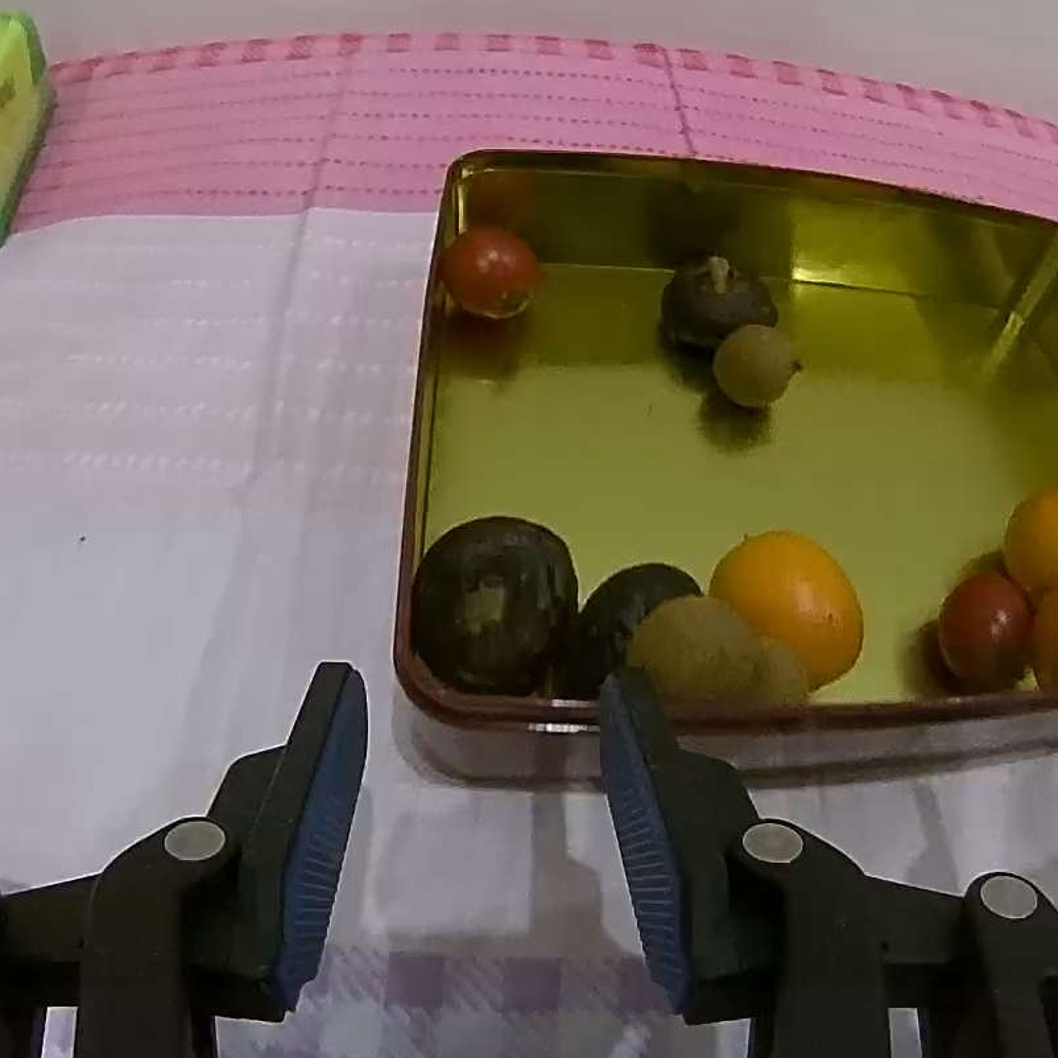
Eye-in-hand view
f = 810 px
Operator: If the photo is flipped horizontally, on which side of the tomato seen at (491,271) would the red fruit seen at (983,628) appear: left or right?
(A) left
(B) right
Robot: A
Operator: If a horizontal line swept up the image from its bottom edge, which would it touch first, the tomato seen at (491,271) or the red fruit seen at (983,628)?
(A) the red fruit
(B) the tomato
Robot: A
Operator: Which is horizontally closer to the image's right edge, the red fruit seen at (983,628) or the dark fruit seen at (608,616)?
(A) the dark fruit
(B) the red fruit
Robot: B
